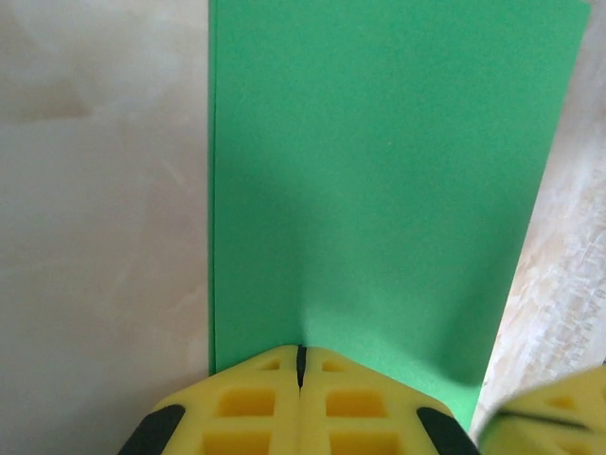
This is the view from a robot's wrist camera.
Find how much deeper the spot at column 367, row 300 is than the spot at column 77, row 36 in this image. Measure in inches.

About 2.0 in.

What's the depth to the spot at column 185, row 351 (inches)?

About 2.9 in.

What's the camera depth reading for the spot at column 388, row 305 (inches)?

About 4.1 in.

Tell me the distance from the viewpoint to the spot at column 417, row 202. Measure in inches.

About 3.8 in.

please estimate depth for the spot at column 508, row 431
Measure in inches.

About 3.1 in.

